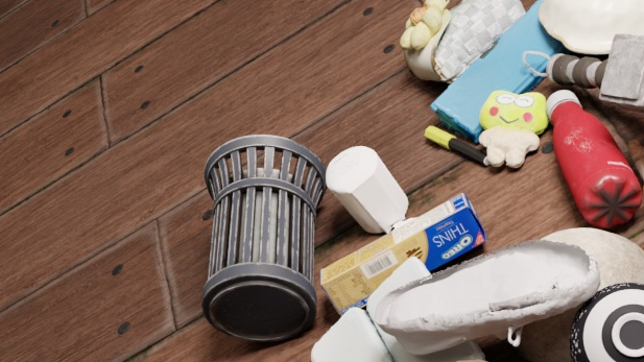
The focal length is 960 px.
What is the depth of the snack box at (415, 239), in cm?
117.8
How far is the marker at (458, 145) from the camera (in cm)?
129.7
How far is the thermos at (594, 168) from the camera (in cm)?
115.4
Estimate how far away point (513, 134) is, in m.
1.225
